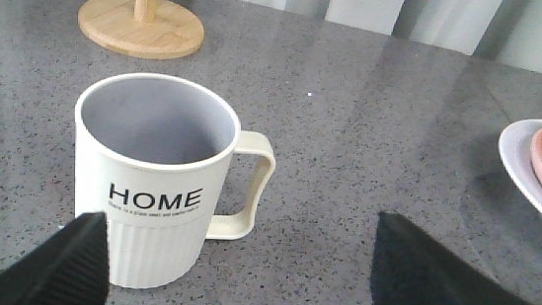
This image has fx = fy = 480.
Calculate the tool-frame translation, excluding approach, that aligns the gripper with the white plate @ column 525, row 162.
To line the gripper up with the white plate @ column 525, row 162 in its own frame, it should move 241 mm right and 100 mm down.
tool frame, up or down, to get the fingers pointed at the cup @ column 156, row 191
In the gripper's own frame, the vertical direction toward the cup @ column 156, row 191 is down.
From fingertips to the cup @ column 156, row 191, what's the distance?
Distance from the fingertips to the cup @ column 156, row 191: 113 mm.
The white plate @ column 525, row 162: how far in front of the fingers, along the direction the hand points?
The white plate @ column 525, row 162 lies ahead of the gripper tips, along the gripper axis, by 278 mm.
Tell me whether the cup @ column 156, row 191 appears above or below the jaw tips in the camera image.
The cup @ column 156, row 191 appears above the jaw tips in the camera image.
